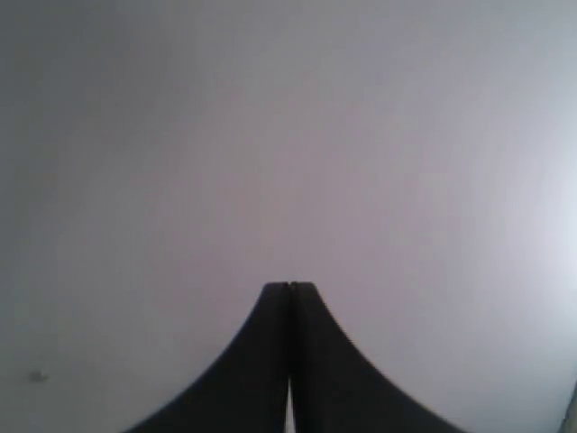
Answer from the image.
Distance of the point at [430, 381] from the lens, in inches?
Around 32.2 inches.

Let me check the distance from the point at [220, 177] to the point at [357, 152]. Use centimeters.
~20.5 centimeters

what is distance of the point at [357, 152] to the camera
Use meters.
Around 0.657 meters.

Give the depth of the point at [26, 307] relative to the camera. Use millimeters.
About 579 millimeters.

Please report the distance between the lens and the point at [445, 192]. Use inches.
That's 27.9 inches.

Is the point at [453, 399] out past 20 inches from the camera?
yep

